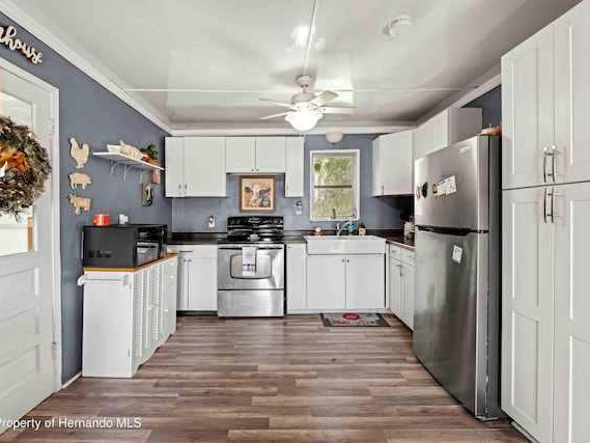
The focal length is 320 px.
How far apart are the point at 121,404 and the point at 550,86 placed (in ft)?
10.1

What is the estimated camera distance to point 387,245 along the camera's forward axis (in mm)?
4061

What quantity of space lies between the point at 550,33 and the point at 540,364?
1.64 meters

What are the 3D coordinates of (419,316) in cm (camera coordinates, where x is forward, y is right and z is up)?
(275, 104, -80)

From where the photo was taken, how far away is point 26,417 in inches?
76.5

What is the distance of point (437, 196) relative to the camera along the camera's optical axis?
239 cm

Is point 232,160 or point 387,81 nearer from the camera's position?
point 387,81

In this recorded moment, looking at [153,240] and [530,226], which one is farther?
[153,240]

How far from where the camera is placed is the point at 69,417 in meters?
1.96

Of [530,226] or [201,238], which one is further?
[201,238]

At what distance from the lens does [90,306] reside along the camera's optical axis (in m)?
2.41

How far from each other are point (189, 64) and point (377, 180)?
8.84 ft

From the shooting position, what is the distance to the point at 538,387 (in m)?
1.70

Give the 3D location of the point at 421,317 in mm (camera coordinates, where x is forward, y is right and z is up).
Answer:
(2710, 1038, -794)

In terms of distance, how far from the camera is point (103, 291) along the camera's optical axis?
7.94ft

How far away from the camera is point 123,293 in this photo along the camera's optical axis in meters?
2.42

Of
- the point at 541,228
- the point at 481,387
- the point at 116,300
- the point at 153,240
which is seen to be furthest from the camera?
the point at 153,240

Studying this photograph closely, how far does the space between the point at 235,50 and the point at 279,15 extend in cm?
57

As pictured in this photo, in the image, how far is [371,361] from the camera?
277 centimetres

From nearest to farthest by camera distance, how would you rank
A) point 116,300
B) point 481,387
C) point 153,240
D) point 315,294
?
point 481,387
point 116,300
point 153,240
point 315,294

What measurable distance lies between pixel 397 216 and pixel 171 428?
381 centimetres

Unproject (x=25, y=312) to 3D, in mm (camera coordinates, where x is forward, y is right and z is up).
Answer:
(1955, -1673, -565)

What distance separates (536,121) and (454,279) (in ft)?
3.41
